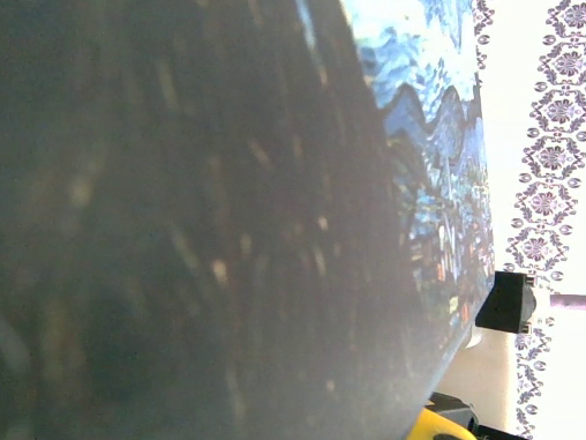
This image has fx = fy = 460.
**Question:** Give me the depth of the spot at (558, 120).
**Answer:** about 59.9 centimeters

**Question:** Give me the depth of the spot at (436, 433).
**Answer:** about 6.5 centimeters

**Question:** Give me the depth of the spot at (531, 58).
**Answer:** about 60.8 centimeters

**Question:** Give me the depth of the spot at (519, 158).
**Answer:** about 61.4 centimeters

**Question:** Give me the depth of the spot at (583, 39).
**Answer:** about 58.9 centimeters

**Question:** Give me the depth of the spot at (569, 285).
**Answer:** about 59.7 centimeters

